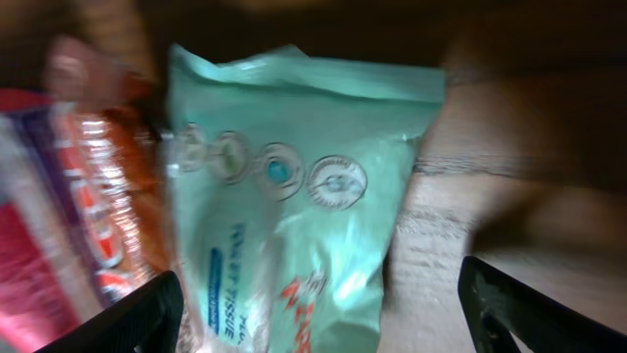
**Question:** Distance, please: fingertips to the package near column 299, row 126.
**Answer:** About 49 mm from the package near column 299, row 126.

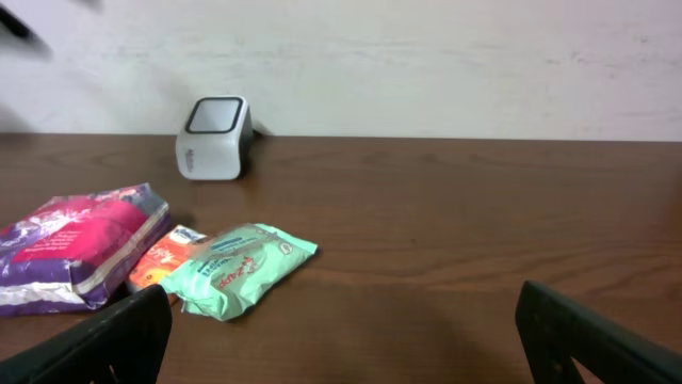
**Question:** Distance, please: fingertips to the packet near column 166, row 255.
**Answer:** About 273 mm from the packet near column 166, row 255.

